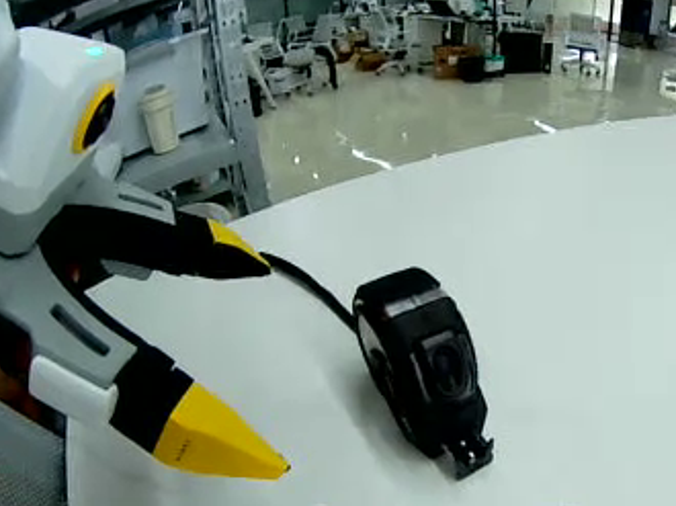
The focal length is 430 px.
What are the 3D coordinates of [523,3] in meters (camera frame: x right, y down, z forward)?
(2.253, -3.562, 4.897)

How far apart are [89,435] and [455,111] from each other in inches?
139.98

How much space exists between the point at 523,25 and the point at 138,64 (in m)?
5.25

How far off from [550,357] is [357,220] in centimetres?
25.4

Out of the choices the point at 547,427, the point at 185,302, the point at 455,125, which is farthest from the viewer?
the point at 455,125

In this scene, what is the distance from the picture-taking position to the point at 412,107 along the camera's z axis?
11.867 ft

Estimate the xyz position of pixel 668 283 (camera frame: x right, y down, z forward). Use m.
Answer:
(0.280, 0.019, 0.293)

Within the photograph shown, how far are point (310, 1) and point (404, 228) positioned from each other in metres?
6.46

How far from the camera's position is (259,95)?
13.434 feet

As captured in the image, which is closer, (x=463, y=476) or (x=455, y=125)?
(x=463, y=476)

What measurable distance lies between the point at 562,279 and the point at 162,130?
0.92 m

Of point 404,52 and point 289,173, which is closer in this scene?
point 289,173

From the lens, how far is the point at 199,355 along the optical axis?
0.33 meters

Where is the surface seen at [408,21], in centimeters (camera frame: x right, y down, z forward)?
(68.3, -285.7, 476.0)

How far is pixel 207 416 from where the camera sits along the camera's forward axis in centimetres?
13.6

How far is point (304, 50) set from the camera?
4.33m

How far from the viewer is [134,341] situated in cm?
14.0

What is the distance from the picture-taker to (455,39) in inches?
181.08

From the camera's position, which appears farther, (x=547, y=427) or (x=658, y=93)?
(x=658, y=93)

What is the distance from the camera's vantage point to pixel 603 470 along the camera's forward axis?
0.18 meters

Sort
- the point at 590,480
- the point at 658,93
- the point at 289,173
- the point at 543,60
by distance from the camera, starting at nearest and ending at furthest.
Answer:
the point at 590,480 < the point at 289,173 < the point at 658,93 < the point at 543,60

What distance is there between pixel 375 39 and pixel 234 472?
5.61 metres

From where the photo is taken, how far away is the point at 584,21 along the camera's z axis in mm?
4665
